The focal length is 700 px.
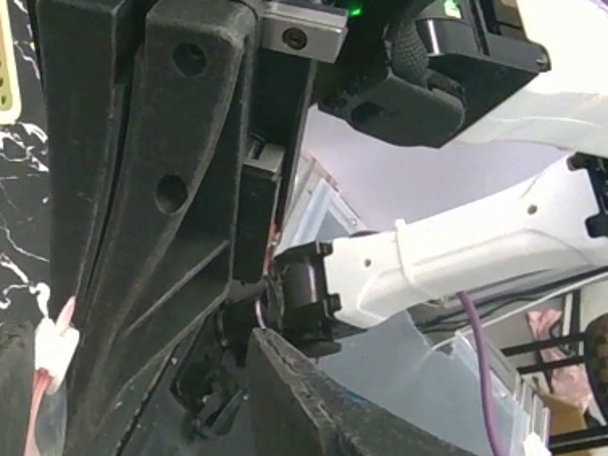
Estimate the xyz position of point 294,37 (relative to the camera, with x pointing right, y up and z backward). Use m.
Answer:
(-0.003, 0.045, -0.171)

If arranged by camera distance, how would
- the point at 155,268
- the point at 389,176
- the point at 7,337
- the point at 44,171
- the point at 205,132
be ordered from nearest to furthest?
the point at 7,337, the point at 205,132, the point at 155,268, the point at 44,171, the point at 389,176

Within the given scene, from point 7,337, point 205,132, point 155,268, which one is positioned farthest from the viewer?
point 155,268

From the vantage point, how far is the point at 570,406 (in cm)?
245.7

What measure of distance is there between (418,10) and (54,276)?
6.05 inches

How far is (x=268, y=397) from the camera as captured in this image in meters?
0.113

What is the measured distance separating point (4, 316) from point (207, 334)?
200 millimetres

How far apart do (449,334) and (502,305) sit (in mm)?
87

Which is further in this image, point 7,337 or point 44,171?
point 44,171

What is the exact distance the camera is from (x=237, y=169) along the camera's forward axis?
0.614ft

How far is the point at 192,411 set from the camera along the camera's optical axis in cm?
60.2

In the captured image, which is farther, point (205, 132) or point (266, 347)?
point (205, 132)

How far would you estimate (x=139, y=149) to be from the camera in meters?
0.165

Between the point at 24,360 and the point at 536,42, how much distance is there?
0.258 metres

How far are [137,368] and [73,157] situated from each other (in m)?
0.066

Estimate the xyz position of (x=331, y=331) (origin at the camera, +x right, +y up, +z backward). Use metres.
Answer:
(0.019, -0.083, -0.574)

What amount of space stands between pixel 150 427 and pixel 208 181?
1.411 ft

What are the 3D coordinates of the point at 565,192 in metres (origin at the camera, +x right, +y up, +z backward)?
(0.161, 0.022, -0.489)

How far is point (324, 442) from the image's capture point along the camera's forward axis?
85 millimetres

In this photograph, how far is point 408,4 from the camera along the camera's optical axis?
24.8 cm

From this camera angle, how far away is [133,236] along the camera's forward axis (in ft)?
0.558

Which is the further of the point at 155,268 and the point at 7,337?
the point at 155,268

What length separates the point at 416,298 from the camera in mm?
560
